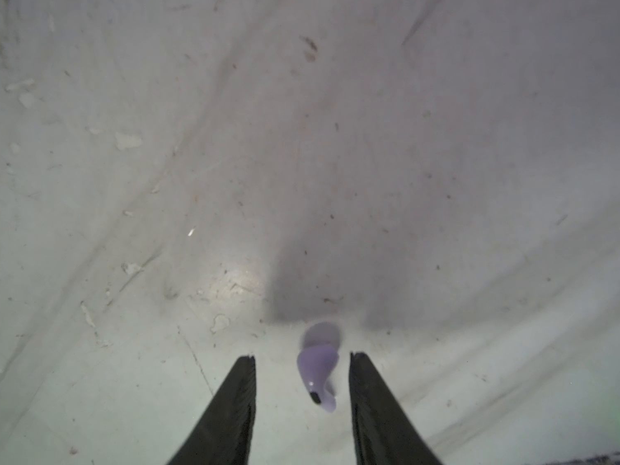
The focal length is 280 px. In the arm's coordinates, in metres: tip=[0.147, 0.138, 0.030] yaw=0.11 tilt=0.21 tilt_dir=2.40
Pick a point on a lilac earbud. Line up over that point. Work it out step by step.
Lilac earbud: at (317, 360)
Spot straight below the gripper: (302, 330)
Gap right in the image: about 0.006 m
Gap up in the image: about -0.008 m
Image right, in the arm's axes = (cos(yaw), sin(yaw)) = (cos(0.11), sin(0.11)) = (0.994, 0.110)
Image up, in the arm's axes = (-sin(yaw), cos(yaw)) = (-0.110, 0.994)
Move = gap right * image right + gap up * image up = 0.006 * (0.994, 0.110) + (-0.008) * (-0.110, 0.994) = (0.007, -0.007) m
New position = tip + move = (0.147, 0.138) + (0.007, -0.007) = (0.154, 0.131) m
Length of the move = sqrt(0.007^2 + (-0.007)^2) = 0.010 m
Lined up already (within 0.02 m)? 0.010 < 0.02, so yes
